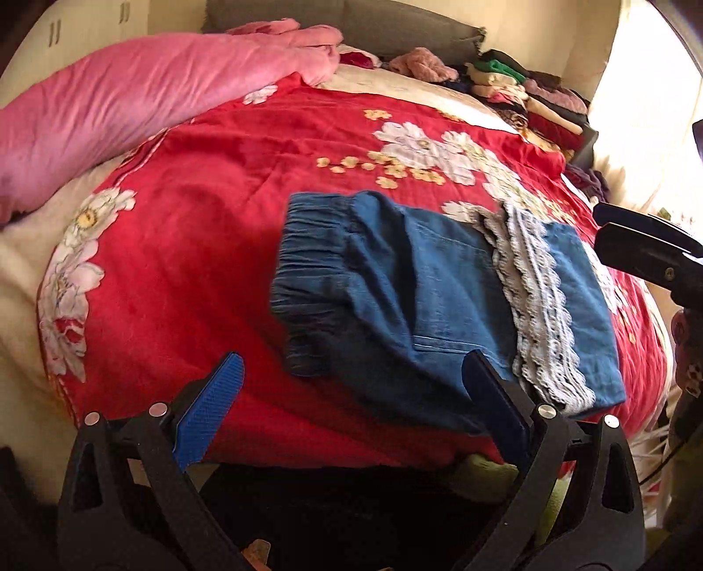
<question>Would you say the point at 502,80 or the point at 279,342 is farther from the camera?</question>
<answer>The point at 502,80 is the more distant one.</answer>
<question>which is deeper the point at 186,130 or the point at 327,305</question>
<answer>That's the point at 186,130.</answer>
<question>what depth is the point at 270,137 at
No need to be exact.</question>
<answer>It's about 294 millimeters away.</answer>
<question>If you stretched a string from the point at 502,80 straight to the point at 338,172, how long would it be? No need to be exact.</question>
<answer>Roughly 1808 millimeters.</answer>
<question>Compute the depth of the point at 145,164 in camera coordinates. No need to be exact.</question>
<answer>248 millimeters from the camera.</answer>
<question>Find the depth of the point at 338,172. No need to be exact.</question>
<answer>That's 283 millimeters.</answer>
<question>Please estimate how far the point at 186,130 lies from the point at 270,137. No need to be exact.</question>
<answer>I'd say 118 millimeters.</answer>
